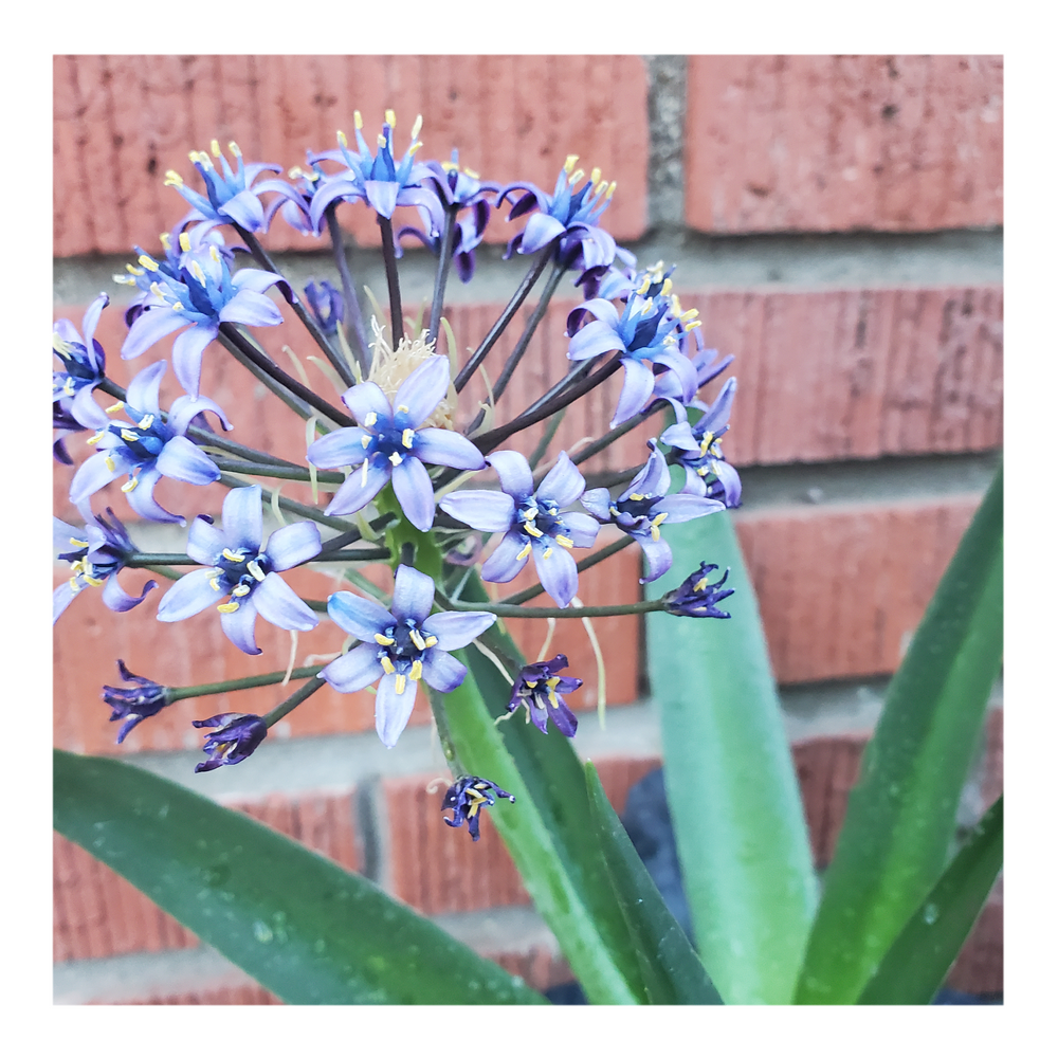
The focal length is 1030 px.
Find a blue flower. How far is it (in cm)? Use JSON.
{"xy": [400, 649], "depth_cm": 18.8}
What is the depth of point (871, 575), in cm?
35.6
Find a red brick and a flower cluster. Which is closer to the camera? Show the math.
Red brick: at (309, 114), depth: about 29.0 cm
Flower cluster: at (385, 439), depth: about 18.7 cm
Depths: 18.7 < 29.0
Answer: flower cluster
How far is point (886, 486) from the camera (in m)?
0.351
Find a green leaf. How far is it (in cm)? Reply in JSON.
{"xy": [911, 770], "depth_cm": 28.5}
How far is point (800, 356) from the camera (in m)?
0.331
